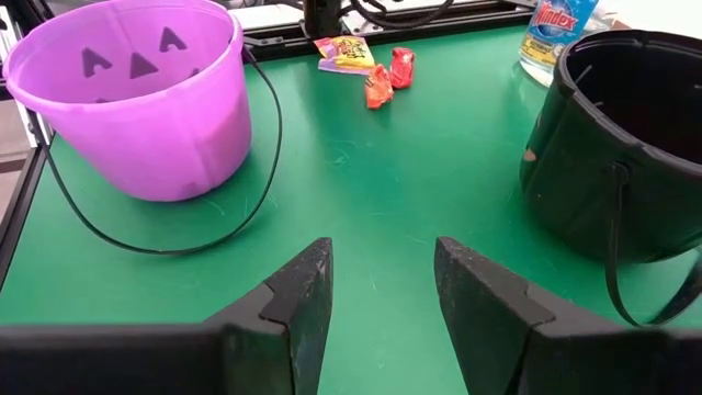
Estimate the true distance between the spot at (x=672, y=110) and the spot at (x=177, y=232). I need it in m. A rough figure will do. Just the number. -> 0.47
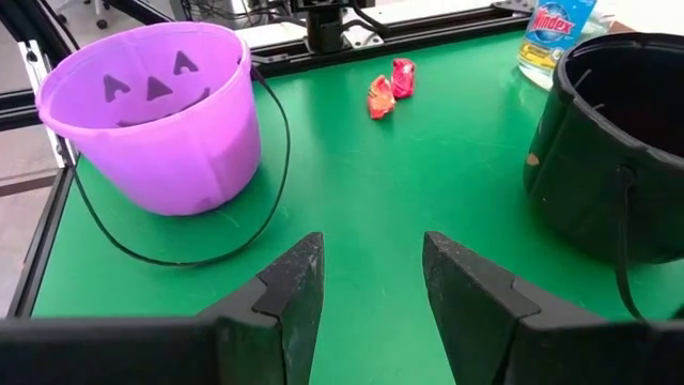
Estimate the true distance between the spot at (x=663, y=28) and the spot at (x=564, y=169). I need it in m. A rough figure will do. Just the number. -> 0.51
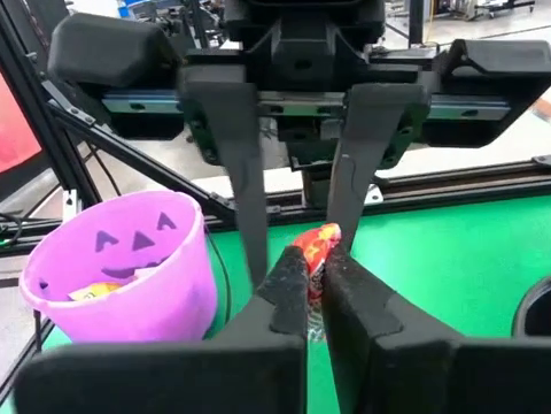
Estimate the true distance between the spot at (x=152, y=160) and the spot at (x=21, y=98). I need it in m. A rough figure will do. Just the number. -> 0.18
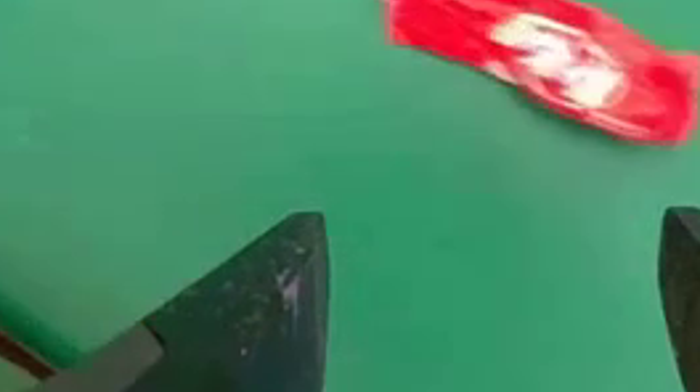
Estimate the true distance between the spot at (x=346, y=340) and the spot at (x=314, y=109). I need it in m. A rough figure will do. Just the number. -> 0.06
